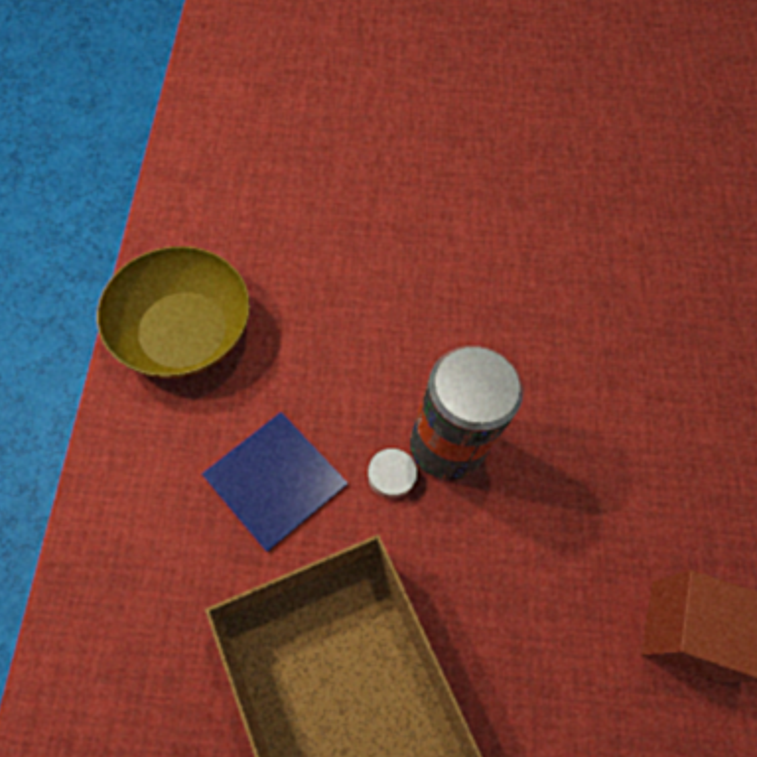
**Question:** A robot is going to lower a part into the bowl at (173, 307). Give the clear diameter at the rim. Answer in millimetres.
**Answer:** roughly 133mm

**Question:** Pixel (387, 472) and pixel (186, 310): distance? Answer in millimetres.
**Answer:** roughly 250mm

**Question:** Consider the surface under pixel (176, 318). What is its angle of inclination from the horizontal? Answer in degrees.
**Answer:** roughly 0°

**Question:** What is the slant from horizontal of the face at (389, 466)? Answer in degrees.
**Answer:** roughly 0°

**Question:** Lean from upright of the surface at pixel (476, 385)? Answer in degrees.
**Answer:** roughly 90°

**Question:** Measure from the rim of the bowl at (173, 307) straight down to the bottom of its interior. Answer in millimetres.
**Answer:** roughly 36mm

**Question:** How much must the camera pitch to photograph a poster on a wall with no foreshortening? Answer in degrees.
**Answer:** roughly 63°

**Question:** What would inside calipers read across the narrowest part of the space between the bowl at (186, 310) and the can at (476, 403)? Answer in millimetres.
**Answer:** roughly 169mm

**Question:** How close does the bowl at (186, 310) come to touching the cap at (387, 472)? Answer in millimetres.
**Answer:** roughly 156mm

